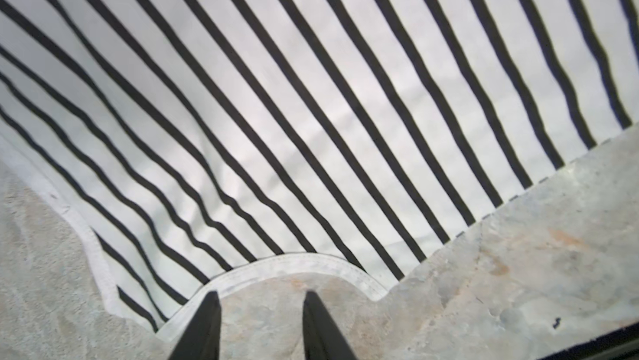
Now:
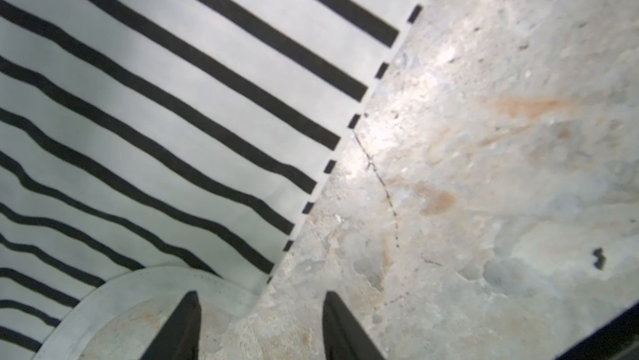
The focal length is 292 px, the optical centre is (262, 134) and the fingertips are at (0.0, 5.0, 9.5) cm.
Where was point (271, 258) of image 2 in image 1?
[404, 272]
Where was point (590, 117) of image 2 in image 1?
[588, 254]
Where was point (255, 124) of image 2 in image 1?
[438, 198]
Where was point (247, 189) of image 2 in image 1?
[410, 230]
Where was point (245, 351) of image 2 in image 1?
[343, 321]
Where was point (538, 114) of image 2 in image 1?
[568, 244]
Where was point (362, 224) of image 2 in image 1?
[456, 268]
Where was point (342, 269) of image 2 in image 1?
[430, 289]
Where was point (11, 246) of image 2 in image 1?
[235, 210]
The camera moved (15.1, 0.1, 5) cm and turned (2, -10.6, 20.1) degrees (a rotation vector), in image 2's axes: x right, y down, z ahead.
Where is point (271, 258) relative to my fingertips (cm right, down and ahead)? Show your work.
Match in image 1: (404, 272)
Lens distortion: small
Corrected for the turn = (404, 272) rotated by (-2, 10.6, -20.1) degrees = (530, 228)
Shift in x = 530 - 271 = 259 px
Pixels from centre = 530 - 262 = 268 px
Depth = (focal length * move right - pixels from centre * move ahead) / shift = (292 * 15.1 - 268 * 5) / 259 = (4409.2 - 1340) / 259 = 3069.2 / 259 = 11.9 cm
Right of the camera ~ 0.4 cm
Down from the camera ~ 4.7 cm
From the fingertips = (right, down, depth) - fingertips = (0.4, 4.7, 11.9) - (0.0, 5.0, 9.5) = (0.4, -0.3, 2.4) cm
Between the fingers? no
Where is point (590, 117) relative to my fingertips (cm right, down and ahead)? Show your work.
Match in image 1: (588, 254)
Lens distortion: small
Corrected for the turn = (588, 254) rotated by (-2, 10.6, -20.1) degrees = (782, 135)
Shift in x = 782 - 590 = 192 px
Pixels from centre = 782 - 262 = 520 px
Depth = (focal length * move right - pixels from centre * move ahead) / shift = (292 * 15.1 - 520 * 5) / 192 = (4409.2 - 2600) / 192 = 1809.2 / 192 = 9.4 cm
Right of the camera = (x - centre x) * depth / focal length = (590 - 262) * 9.4 / 292 = 10.6 cm
Down from the camera = (y - centre y) * depth / focal length = (117 - 134) * 9.4 / 292 = -0.5 cm
From the fingertips = (right, down, depth) - fingertips = (10.6, -0.5, 9.4) - (0.0, 5.0, 9.5) = (10.6, -5.5, -0.1) cm
Between the fingers? no
